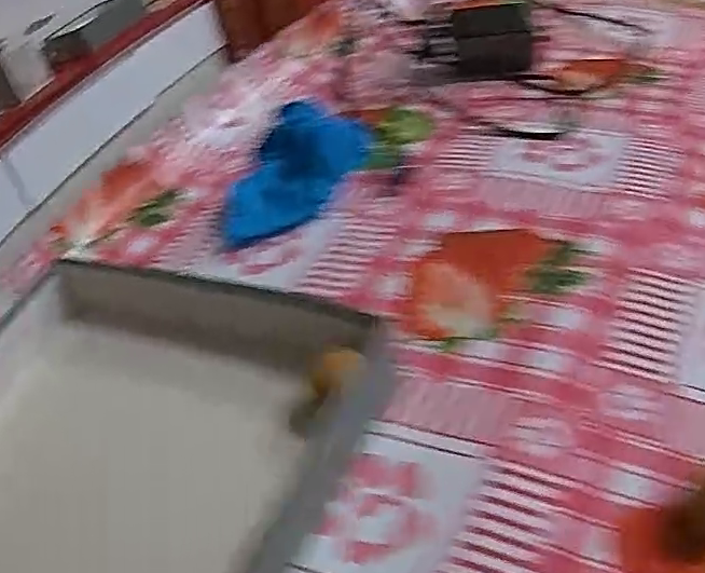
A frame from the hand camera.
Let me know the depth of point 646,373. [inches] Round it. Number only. 10
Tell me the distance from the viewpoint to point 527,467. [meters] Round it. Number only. 0.22
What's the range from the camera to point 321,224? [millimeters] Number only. 362
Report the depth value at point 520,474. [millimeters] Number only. 219
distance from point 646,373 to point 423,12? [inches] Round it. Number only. 19
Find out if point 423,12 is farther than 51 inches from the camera no
